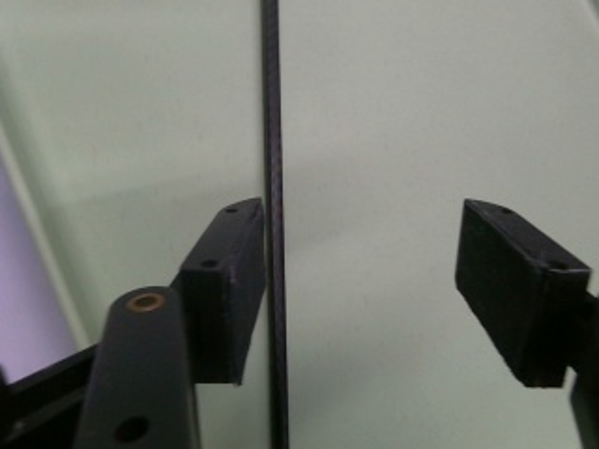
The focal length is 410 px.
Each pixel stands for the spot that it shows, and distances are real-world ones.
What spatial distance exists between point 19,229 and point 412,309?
12.7 centimetres

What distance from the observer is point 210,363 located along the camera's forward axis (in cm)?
7.5

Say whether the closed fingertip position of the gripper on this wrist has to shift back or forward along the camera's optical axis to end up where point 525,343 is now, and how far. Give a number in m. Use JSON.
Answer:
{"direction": "back", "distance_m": 0.038}

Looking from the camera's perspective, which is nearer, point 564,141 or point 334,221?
point 334,221

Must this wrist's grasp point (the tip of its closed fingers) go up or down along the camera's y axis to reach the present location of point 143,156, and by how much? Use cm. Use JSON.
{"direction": "up", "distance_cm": 2.2}

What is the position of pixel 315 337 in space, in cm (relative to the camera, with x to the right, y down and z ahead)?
(0.5, 3.7, 13.2)

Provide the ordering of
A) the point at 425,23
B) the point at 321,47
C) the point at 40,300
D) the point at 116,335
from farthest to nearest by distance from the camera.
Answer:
1. the point at 425,23
2. the point at 321,47
3. the point at 40,300
4. the point at 116,335

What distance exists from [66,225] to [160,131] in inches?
1.52

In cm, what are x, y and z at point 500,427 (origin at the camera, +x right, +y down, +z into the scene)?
(8.0, 8.1, 15.6)

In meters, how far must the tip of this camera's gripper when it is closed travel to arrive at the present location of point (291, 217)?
0.035

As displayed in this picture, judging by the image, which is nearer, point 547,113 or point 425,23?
point 425,23

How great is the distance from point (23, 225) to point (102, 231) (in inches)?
0.76

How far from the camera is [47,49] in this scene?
11.9 centimetres

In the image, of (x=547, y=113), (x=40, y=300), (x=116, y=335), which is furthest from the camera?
(x=547, y=113)

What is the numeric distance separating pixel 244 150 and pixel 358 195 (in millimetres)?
46

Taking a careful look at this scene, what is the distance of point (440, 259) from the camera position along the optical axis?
0.539 feet

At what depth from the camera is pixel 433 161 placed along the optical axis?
17.7cm

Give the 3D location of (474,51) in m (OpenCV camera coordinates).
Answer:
(0.093, -0.092, 0.211)

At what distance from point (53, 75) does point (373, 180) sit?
11.0cm

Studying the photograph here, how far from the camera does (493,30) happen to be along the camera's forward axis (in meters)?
0.223

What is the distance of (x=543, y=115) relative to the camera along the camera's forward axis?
0.740 ft

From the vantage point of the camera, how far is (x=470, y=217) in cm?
9.4

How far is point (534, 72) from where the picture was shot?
0.764 ft

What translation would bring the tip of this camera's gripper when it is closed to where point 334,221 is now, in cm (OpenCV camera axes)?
(-0.3, -0.3, 3.6)

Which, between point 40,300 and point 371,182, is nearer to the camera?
point 40,300

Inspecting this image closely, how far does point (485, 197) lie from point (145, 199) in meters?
0.148

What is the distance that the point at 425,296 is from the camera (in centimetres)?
15.6
